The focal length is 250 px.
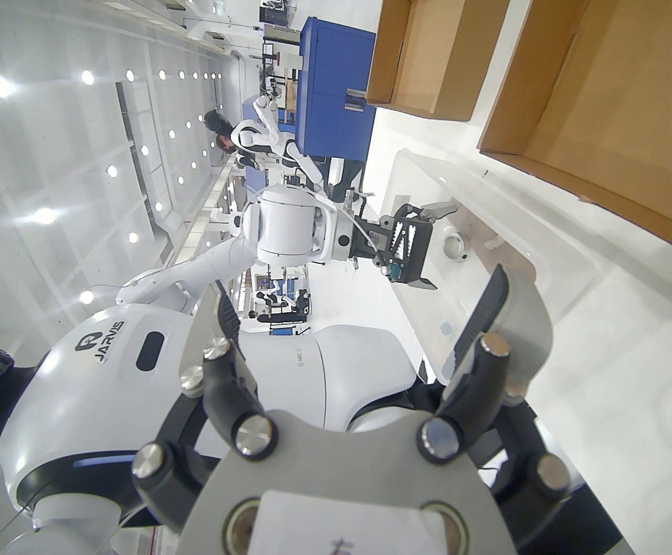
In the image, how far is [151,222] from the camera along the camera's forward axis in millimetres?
4667

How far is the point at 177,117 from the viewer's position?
5.078m

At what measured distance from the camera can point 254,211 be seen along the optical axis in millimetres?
334

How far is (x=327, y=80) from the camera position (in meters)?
1.251

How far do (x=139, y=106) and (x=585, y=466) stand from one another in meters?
6.043

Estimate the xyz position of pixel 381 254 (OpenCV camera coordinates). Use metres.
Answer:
(0.047, -0.011, 0.297)

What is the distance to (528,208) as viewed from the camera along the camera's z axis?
0.297m

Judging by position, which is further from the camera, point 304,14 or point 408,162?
point 304,14

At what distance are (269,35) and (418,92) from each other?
4688 millimetres

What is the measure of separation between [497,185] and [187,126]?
23.339 feet

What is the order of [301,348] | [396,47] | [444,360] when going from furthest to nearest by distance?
[396,47], [301,348], [444,360]

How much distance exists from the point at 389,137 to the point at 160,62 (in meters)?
6.312

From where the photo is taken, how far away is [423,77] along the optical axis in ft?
1.578

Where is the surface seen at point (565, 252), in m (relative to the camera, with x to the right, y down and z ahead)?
(0.215, -0.011, 0.238)

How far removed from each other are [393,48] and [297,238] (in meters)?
0.529

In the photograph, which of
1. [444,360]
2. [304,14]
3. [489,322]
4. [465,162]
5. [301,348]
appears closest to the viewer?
[489,322]

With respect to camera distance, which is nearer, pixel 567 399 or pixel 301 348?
pixel 567 399

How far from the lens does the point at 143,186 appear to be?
440.9 cm

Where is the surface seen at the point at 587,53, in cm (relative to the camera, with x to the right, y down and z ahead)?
(23.7, -20.4, 22.2)

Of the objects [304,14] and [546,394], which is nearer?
[546,394]

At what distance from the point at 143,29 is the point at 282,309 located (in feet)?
17.451

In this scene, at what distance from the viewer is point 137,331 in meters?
0.352

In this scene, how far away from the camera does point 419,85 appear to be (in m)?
0.493
